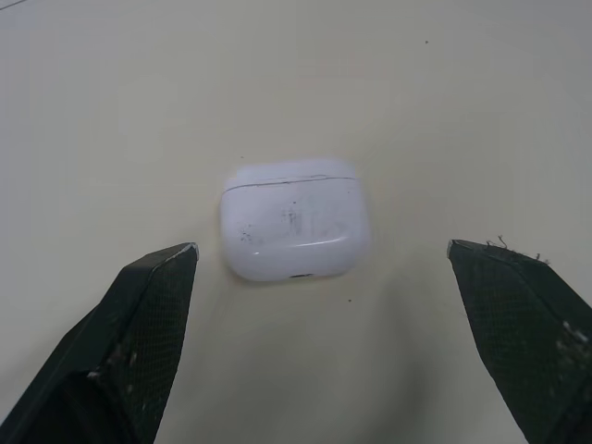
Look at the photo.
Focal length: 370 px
Could you check if the point at (393, 318) is closer to the camera than 50 mm?
No.
Depth of the case located at (291, 223) from the viewer in mm?
About 106 mm.
Estimate how far from the lens the point at (164, 306) is. Report lengths in mm.
About 75 mm.
Tell me if the point at (377, 303) is beyond 50 mm from the camera.
Yes.
Camera-to-point at (491, 313) range in mm?
About 80 mm.
What's the distance to the point at (344, 296) from the camera position in mm?
About 118 mm.
